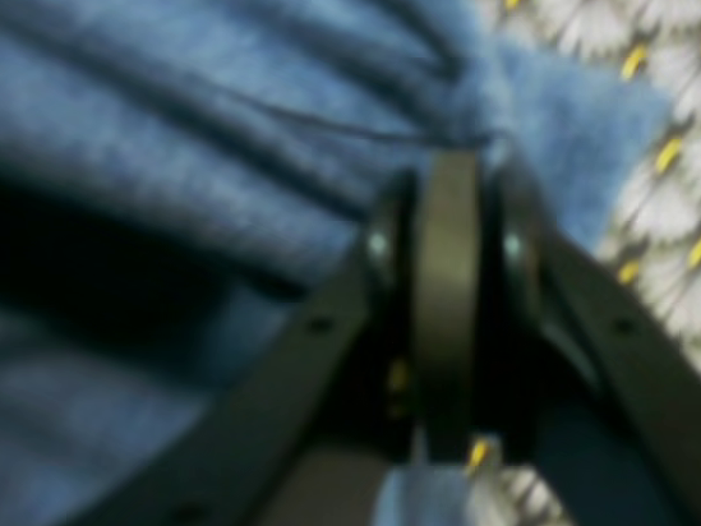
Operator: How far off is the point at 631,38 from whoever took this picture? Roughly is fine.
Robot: ~19 cm
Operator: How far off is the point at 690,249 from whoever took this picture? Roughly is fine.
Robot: ~18 cm
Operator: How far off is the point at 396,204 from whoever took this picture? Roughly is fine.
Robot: ~10 cm
